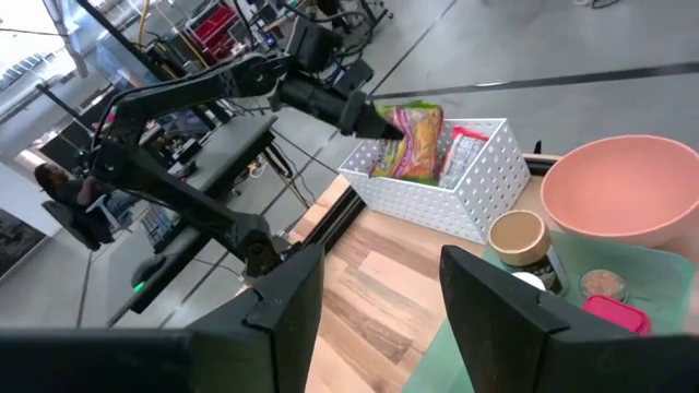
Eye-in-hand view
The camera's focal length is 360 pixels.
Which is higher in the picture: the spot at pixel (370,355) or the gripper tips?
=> the gripper tips
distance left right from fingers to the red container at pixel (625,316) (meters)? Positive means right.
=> 0.222
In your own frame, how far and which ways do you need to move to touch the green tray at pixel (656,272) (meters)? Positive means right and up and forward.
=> 0.289, -0.134, 0.204
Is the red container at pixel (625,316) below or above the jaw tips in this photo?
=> below
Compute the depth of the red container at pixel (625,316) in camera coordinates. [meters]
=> 0.299
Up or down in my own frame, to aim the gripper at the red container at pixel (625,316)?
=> down
